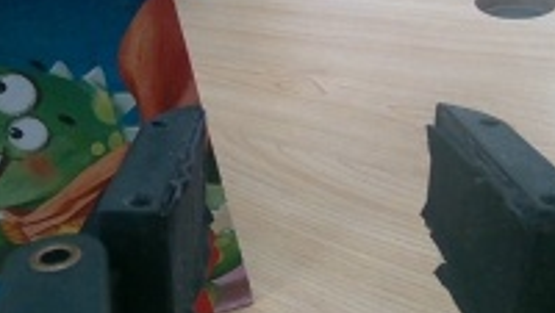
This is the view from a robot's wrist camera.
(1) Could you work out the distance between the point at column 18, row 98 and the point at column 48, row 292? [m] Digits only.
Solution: 0.113
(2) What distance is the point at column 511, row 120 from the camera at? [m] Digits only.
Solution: 0.288
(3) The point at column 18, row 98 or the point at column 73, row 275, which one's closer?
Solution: point at column 73, row 275
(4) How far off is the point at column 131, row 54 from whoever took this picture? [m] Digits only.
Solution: 0.165
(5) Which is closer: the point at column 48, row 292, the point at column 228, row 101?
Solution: point at column 48, row 292
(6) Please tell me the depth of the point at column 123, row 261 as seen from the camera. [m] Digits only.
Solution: 0.074
